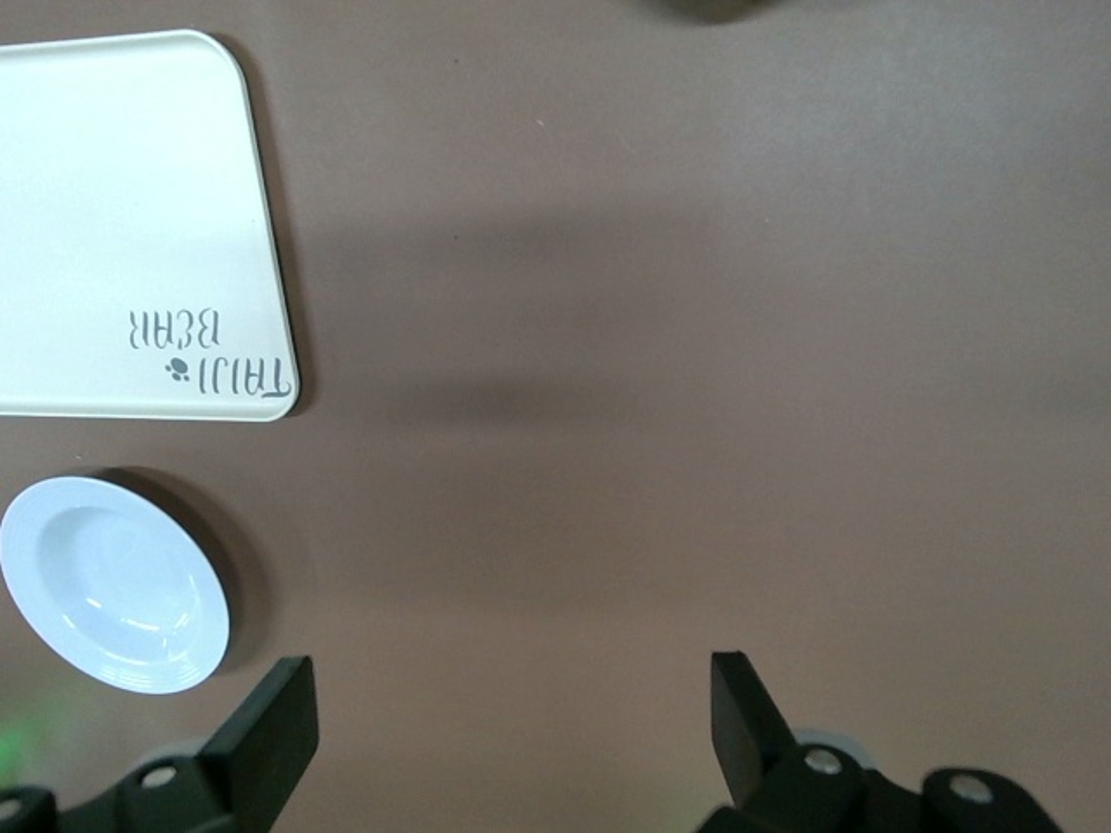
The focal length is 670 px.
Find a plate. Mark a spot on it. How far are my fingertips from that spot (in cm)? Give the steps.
Where the fingertips would meet: at (515, 663), depth ≈ 16.4 cm
Plate: at (106, 577), depth ≈ 60.5 cm
Ahead = object depth - fingertip depth = 60.5 - 16.4 = 44.1 cm
Right of the fingertips ≈ -40.1 cm
Down from the fingertips ≈ 8.4 cm
Total distance = √(ahead² + right² + down²) = √(44.1² + (-40.1)² + 8.4²) = 60.2 cm
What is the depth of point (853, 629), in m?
0.491
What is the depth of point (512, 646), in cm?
55.6
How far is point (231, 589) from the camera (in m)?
0.594
